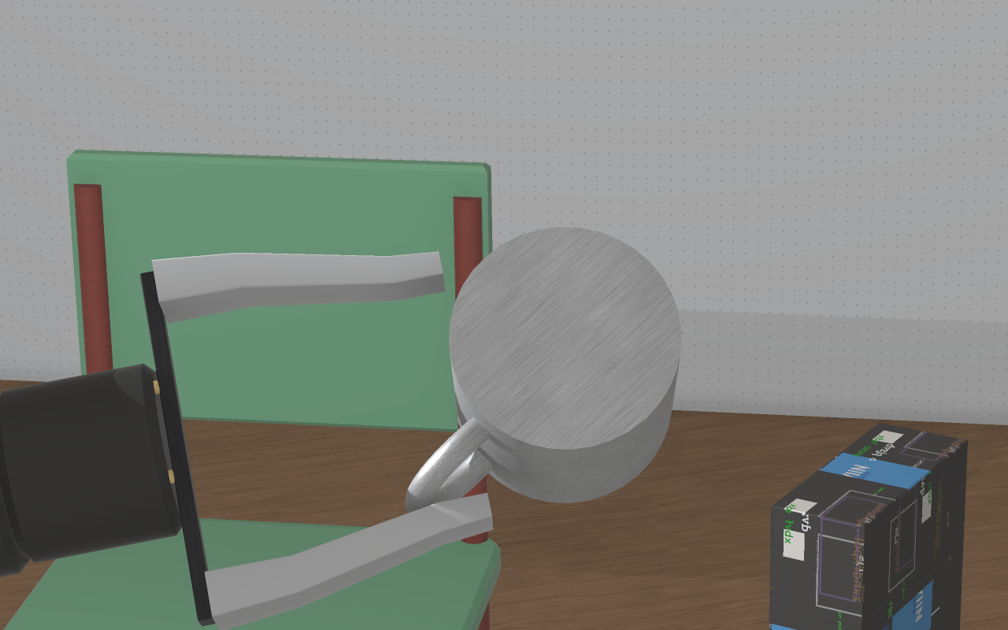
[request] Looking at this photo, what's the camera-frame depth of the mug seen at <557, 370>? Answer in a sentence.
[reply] It's roughly 1.016 m from the lens.
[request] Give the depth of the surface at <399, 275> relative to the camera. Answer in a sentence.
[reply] The depth is 1.058 m.
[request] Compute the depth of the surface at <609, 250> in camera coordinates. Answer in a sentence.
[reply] The surface at <609, 250> sits about 1.029 m away.
